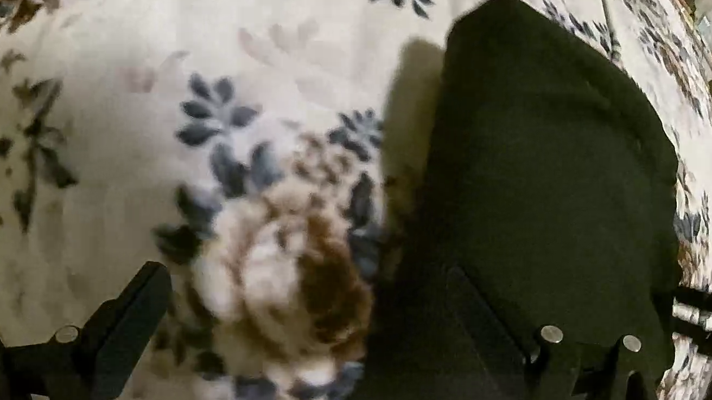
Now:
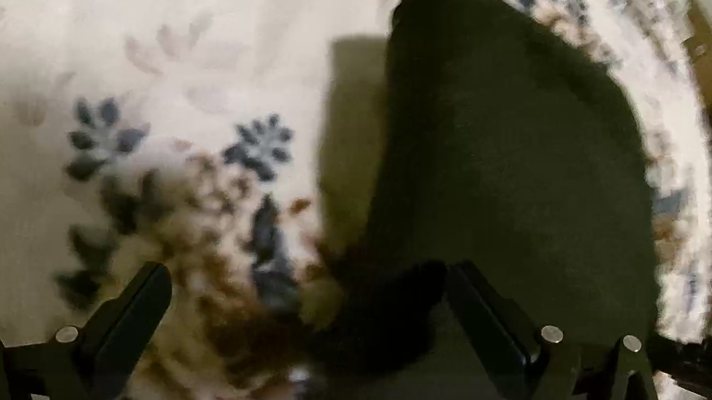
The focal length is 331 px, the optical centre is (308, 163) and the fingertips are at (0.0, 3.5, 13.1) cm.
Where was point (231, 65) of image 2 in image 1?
[336, 64]
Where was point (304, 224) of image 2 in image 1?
[393, 198]
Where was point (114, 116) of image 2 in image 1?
[229, 93]
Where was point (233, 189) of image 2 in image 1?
[336, 164]
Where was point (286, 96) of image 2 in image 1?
[380, 95]
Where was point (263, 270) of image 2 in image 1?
[358, 234]
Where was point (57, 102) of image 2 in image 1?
[169, 74]
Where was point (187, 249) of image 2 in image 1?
[293, 212]
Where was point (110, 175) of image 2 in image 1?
[222, 144]
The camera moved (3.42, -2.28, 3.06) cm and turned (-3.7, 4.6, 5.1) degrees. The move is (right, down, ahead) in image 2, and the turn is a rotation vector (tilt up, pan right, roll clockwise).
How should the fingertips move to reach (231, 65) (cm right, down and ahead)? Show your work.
Match in image 1: (336, 64)
Lens distortion: small
With the camera's turn undone = (336, 64) rotated by (3.7, -4.6, -5.1) degrees = (300, 40)
Shift in x = 300 - 231 = 69 px
Pixels from centre = 300 - 308 = -8 px
Depth = (focal length * move right - pixels from centre * move ahead) / shift = (331 * 3.42 - (-8) * 3.06) / 69 = (1132.02 - (-24.48)) / 69 = 1156.5 / 69 = 16.8 cm
Right of the camera: about -4.0 cm
Down from the camera: about -5.2 cm
From the fingertips = (right, down, depth) - fingertips = (-4.0, -5.2, 16.8) - (0.0, 3.5, 13.1) = (-4.0, -8.7, 3.7) cm
Between the fingers? no
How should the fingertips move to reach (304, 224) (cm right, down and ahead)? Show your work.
Match in image 1: (393, 198)
Lens distortion: small
With the camera's turn undone = (393, 198) rotated by (3.7, -4.6, -5.1) degrees = (367, 170)
Shift in x = 367 - 304 = 63 px
Pixels from centre = 367 - 308 = 59 px
Depth = (focal length * move right - pixels from centre * move ahead) / shift = (331 * 3.42 - 59 * 3.06) / 63 = (1132.02 - 180.54) / 63 = 951.48 / 63 = 15.1 cm
Right of the camera = (x - centre x) * depth / focal length = (304 - 308) * 15.1 / 331 = -0.2 cm
Down from the camera = (y - centre y) * depth / focal length = (224 - 163) * 15.1 / 331 = 2.8 cm
From the fingertips = (right, down, depth) - fingertips = (-0.2, 2.8, 15.1) - (0.0, 3.5, 13.1) = (-0.2, -0.7, 2.0) cm
Between the fingers? no
